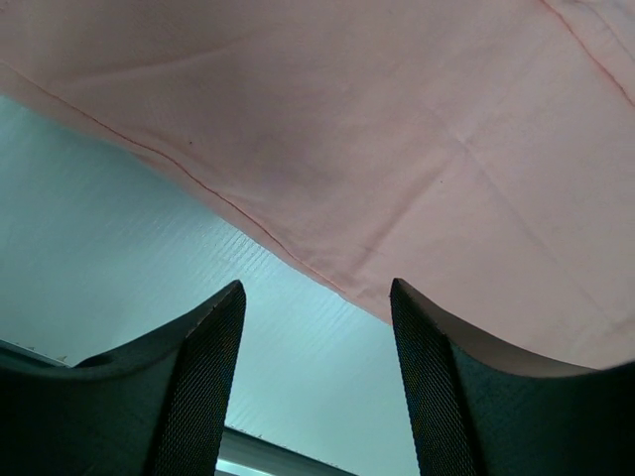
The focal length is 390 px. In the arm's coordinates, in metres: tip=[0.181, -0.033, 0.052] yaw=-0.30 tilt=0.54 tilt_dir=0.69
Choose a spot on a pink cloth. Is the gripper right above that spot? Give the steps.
Pink cloth: pixel (438, 144)
Going straight down, the gripper lands at: (286, 238)
Error right in the picture ~ 0.080 m
Error up in the picture ~ 0.040 m
Picture right, in the arm's axes = (cos(yaw), sin(yaw)) = (cos(-0.30), sin(-0.30)) = (0.955, -0.296)
Picture up, in the arm's axes = (-sin(yaw), cos(yaw)) = (0.296, 0.955)
Move = error right * picture right + error up * picture up = 0.080 * (0.955, -0.296) + 0.040 * (0.296, 0.955) = (0.088, 0.015) m
Target = tip + move = (0.181, -0.033) + (0.088, 0.015) = (0.269, -0.018) m
Length of the move = sqrt(0.088**2 + 0.015**2) = 0.089 m
Lined up (within 0.02 m)? 0.089 >= 0.02, so no
